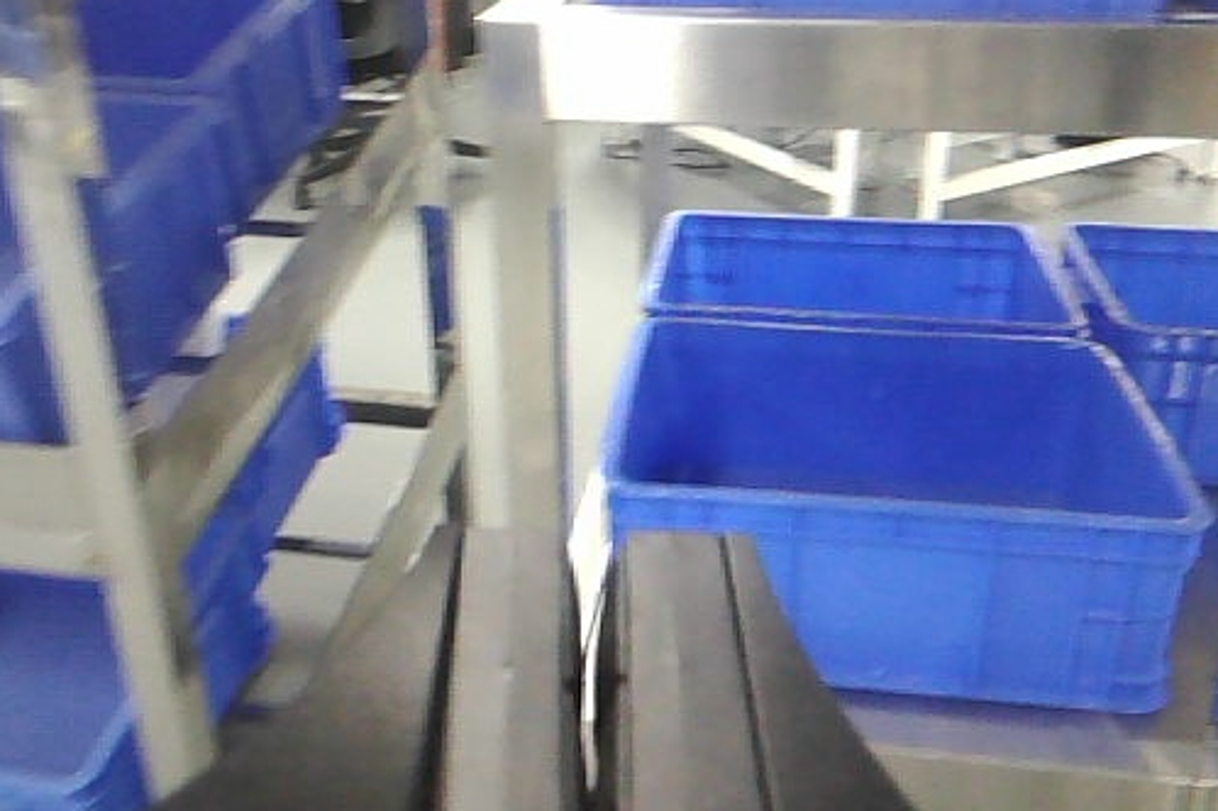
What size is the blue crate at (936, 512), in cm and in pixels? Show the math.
Actual size ≈ 40.3 cm
Edge pixels: (608, 484), (1202, 535)
Apparent size = sqrt((1202 - 608)^2 + (535 - 484)^2) = 596 px
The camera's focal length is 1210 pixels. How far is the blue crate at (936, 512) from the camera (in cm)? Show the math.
Depth = focal length * actual size / apparent size = 1210 * 40.3 / 596 = 81.8 cm
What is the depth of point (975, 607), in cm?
85.4
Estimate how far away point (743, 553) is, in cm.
10.5
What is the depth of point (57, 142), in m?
0.722
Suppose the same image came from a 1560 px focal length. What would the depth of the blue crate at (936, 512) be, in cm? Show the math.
Depth = focal length * actual size / apparent size = 1560 * 40.3 / 596 = 105.5 cm
